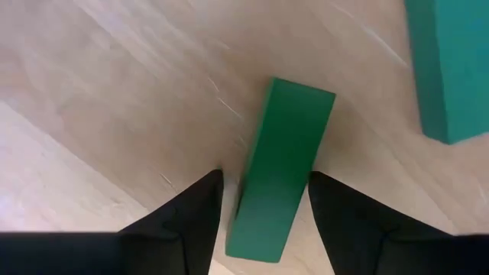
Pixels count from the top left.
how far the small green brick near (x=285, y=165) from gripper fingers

0.016 meters

